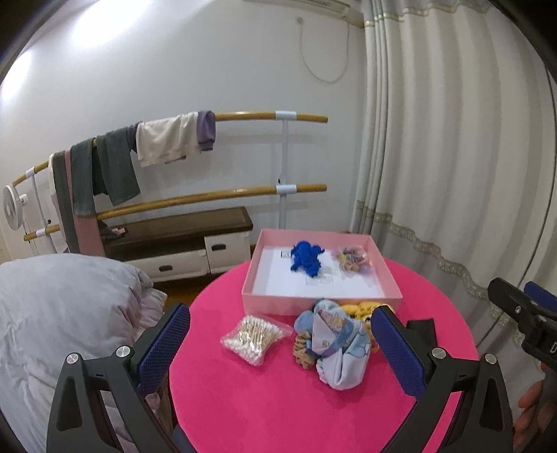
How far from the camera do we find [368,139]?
1.424 meters

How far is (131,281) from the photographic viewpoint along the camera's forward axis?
507 mm

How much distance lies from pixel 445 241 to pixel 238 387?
1.329 m

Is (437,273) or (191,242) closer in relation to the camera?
(437,273)

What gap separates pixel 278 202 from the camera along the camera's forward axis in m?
1.842

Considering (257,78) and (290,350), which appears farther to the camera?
(257,78)

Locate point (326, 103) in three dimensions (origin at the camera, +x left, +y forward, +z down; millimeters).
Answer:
(-416, 1533, -1197)

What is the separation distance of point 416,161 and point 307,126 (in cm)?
92.6

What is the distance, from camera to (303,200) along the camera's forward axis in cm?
198.0

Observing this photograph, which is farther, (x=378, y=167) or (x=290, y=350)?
(x=378, y=167)

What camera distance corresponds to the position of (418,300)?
45.0cm

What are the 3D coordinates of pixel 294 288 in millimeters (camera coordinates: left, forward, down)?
(-39, 493, 103)

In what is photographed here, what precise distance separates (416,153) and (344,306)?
4.132 feet

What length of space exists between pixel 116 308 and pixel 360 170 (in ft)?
5.913

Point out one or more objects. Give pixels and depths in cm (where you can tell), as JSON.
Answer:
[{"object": "round table", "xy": [279, 411], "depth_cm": 25.3}, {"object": "shallow pink box", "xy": [310, 300]}, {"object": "grey quilt", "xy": [63, 314]}, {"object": "blue knitted toy", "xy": [306, 259], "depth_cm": 54.6}, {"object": "wooden barre", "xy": [251, 116], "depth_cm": 119.1}, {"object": "curtain", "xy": [453, 157], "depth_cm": 84.8}]

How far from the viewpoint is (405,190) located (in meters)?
1.293

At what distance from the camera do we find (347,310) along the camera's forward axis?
0.373 metres

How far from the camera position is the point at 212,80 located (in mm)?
1166
